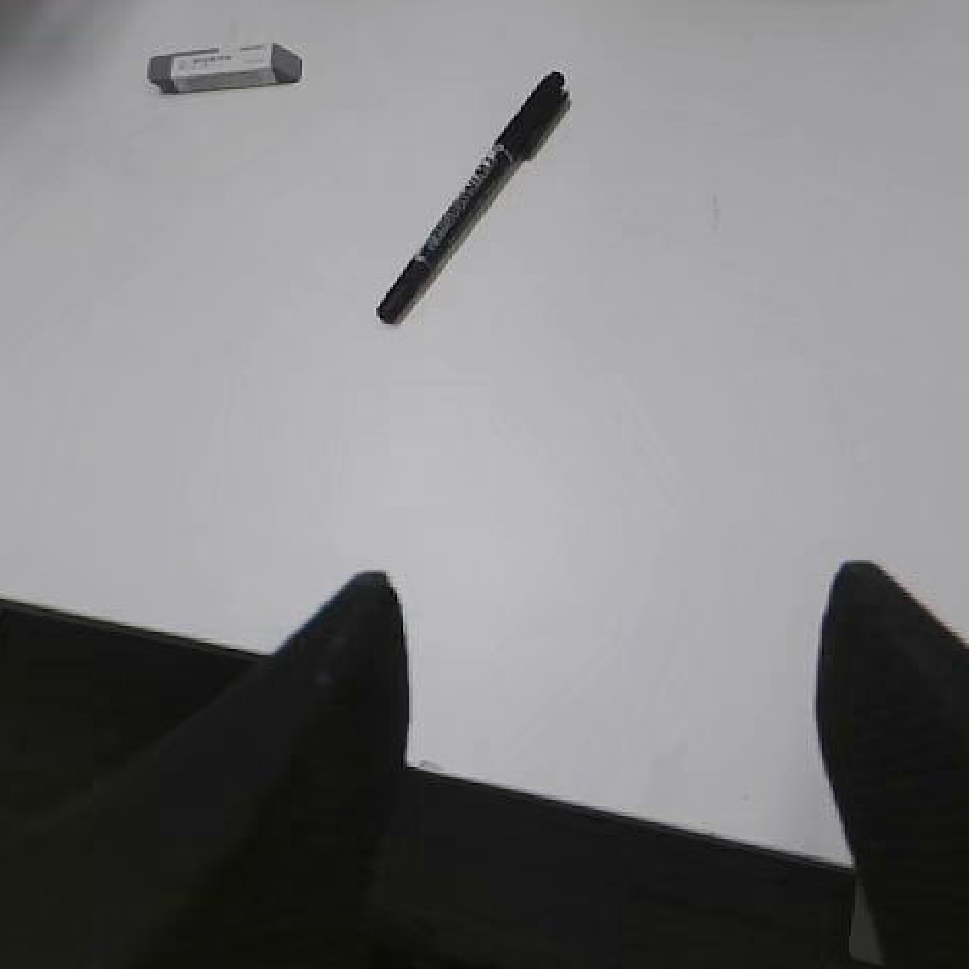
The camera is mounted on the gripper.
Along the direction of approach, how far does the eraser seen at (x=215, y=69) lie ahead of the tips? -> 37.5 centimetres
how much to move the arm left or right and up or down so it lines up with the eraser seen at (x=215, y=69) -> left: 16.7 centimetres / up: 3.4 centimetres
